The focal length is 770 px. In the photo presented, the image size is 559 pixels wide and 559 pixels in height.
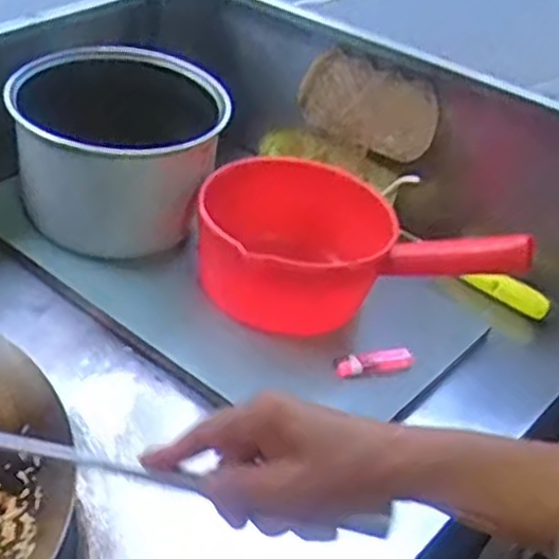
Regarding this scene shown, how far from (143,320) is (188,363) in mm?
67

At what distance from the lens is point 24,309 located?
756 millimetres

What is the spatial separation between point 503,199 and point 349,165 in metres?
0.18

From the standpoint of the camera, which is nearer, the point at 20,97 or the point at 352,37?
the point at 20,97

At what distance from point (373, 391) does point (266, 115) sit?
420mm

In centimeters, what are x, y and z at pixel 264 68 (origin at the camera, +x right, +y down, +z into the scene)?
(-2.5, -24.5, 97.6)

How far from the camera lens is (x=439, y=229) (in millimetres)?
989

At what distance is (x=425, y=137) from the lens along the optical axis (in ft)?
3.03

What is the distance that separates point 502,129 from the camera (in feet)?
2.95

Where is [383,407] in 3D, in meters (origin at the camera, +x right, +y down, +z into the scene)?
(0.098, 0.123, 0.753)

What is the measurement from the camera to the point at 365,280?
2.497 ft

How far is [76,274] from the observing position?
0.78 metres

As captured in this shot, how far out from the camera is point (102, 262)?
794 millimetres

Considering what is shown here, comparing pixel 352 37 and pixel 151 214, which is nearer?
pixel 151 214

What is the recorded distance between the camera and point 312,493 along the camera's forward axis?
15.16 inches

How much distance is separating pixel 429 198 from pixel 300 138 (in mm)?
170

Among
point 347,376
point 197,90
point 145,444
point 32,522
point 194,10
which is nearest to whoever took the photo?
point 32,522

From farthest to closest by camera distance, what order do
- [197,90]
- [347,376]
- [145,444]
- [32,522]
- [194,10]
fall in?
[194,10], [197,90], [347,376], [145,444], [32,522]

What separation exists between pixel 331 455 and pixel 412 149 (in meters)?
0.62

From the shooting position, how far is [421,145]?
934mm

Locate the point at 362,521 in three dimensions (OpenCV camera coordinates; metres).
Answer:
(0.043, 0.126, 0.397)

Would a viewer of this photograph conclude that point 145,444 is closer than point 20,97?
Yes

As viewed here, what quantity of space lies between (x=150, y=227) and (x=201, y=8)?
1.006 ft
